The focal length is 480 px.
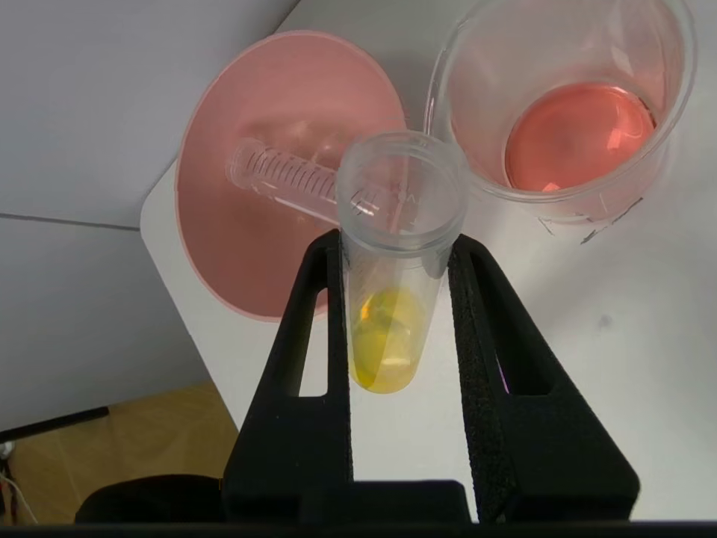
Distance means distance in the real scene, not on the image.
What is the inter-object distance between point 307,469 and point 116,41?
30.6cm

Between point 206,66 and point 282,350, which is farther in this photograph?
point 206,66

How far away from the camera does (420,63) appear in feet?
0.95

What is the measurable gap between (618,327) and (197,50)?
1.011 feet

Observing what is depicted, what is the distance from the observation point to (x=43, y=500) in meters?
2.02

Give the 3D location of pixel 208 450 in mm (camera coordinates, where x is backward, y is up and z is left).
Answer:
(-1535, -578, 478)

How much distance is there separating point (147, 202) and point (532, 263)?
319 mm

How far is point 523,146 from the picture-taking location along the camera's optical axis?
0.26 m

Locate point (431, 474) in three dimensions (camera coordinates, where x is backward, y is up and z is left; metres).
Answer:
(-0.282, -0.120, -0.043)

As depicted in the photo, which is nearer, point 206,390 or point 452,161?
point 452,161

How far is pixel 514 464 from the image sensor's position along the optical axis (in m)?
0.07

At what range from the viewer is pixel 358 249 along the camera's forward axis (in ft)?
0.38

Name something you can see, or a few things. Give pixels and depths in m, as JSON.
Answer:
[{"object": "empty graduated tube", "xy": [284, 179], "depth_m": 0.278}]

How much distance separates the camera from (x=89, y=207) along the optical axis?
1.255 feet

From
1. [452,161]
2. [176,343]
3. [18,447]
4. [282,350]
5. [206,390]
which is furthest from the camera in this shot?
[18,447]

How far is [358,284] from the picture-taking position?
12.6cm

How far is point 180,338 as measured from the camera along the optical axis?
2.272 ft
